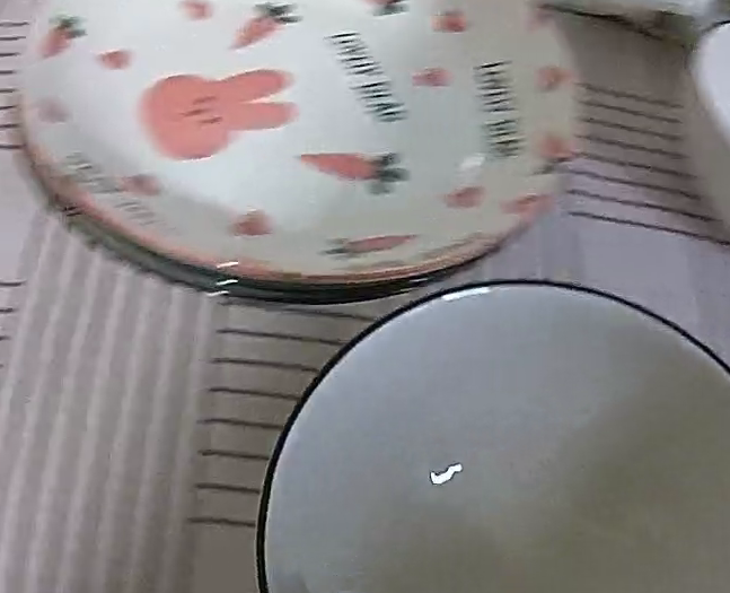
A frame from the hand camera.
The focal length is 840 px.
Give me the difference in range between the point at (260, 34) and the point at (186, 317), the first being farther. 4.5 centimeters.
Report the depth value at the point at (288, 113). 30.8 centimeters.
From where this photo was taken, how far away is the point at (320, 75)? 32.1 centimeters.
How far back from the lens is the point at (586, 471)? 18.1 centimeters.
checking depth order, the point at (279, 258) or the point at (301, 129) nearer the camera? The point at (279, 258).
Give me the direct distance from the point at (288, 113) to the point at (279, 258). 7.3 centimeters.
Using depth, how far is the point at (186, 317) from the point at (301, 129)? 8.0 centimeters.
